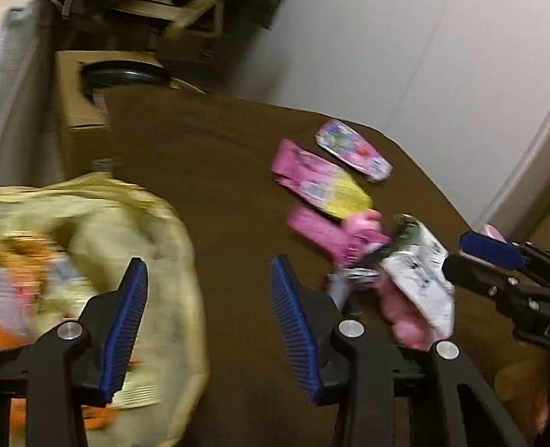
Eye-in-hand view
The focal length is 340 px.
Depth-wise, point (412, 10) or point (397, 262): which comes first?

point (397, 262)

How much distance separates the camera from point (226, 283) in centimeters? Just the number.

23

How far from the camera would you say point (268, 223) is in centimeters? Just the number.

30

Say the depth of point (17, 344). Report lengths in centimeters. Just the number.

15

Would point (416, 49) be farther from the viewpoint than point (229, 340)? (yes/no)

Yes

